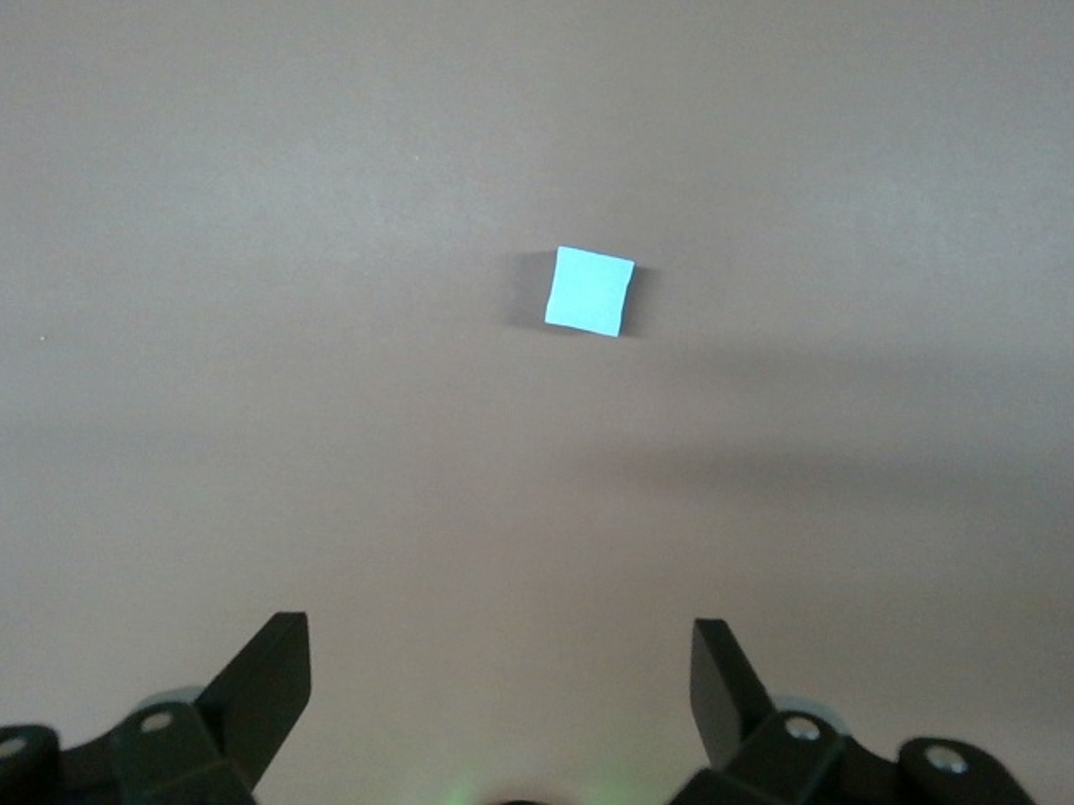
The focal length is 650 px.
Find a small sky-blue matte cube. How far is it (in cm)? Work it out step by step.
Position in the image: (588, 297)
Opposite edges: (581, 329), (596, 254)
Size in the image = sqrt((596 - 581)**2 + (329 - 254)**2) = 76 px
Real size ~ 5.9 cm
Depth = focal length * real size / size in the image = 650 * 5.9 / 76 = 50.5 cm
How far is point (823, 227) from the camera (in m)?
0.55
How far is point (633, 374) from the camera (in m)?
0.58
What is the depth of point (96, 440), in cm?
61.3
